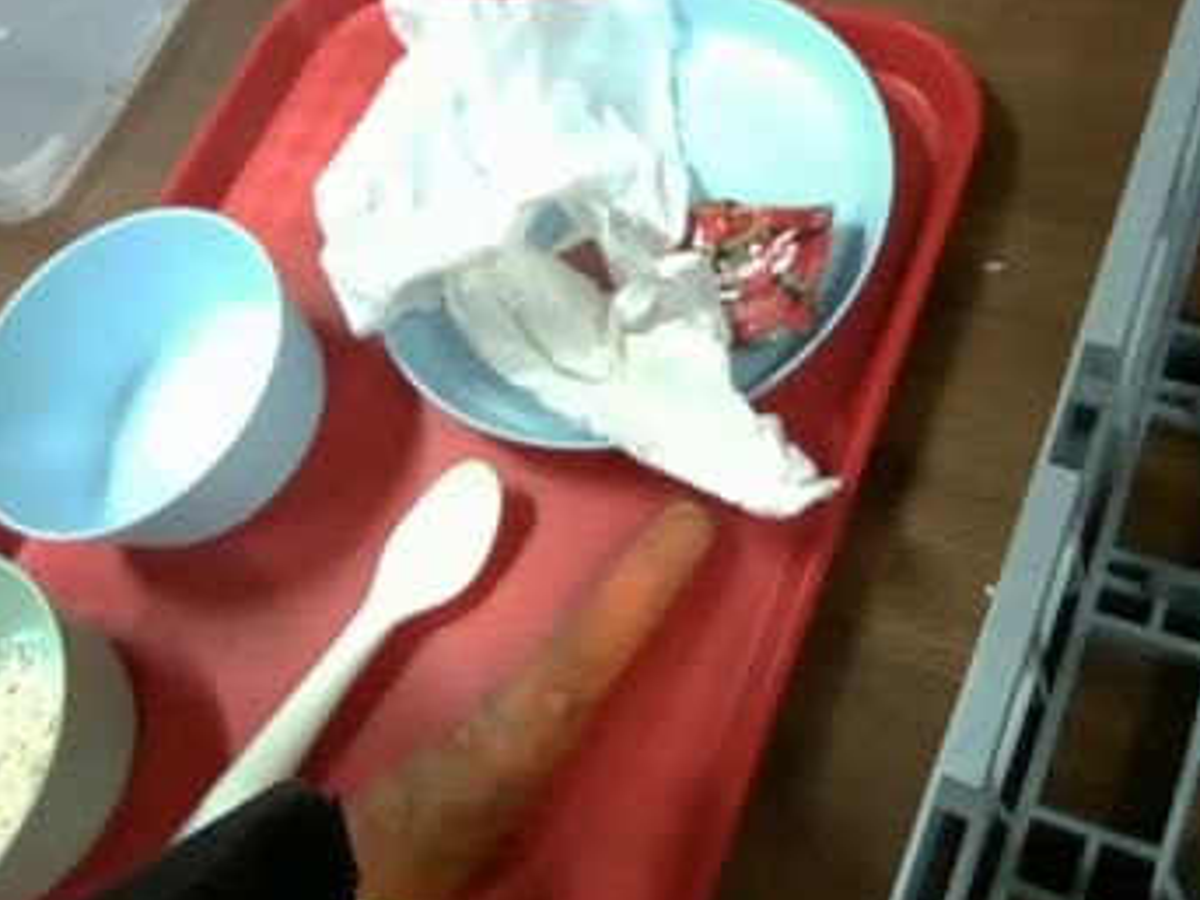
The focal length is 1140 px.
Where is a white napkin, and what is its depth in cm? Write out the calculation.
Position in the image: (516, 127)
Edges: (348, 313), (688, 194)
Size in the image = √((688 − 348)² + (313 − 194)²) = 360 px
Actual size ≈ 11.5 cm
Distance = focal length × actual size / size in the image = 1140 × 11.5 / 360 = 36.4 cm
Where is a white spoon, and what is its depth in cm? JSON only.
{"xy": [446, 534], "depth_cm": 35.3}
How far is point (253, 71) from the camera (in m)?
0.455
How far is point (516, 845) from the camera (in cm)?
31.8
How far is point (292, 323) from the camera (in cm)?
36.9
